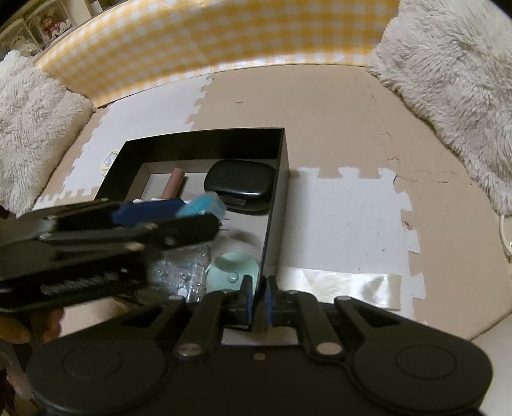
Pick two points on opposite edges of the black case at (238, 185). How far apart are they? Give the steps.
Physical span: about 5.5 cm
Edges: (235, 212), (242, 160)
Span in the image = sqrt((242 - 235)^2 + (212 - 160)^2) = 52 px
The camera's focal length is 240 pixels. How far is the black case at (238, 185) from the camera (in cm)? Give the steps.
Depth = focal length * physical span / span in the image = 240 * 5.5 / 52 = 25.4 cm
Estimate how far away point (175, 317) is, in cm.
7.3
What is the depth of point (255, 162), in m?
0.244
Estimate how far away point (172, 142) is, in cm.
25.2
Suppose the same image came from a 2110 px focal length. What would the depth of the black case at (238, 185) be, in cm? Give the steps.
Depth = focal length * physical span / span in the image = 2110 * 5.5 / 52 = 223.2 cm
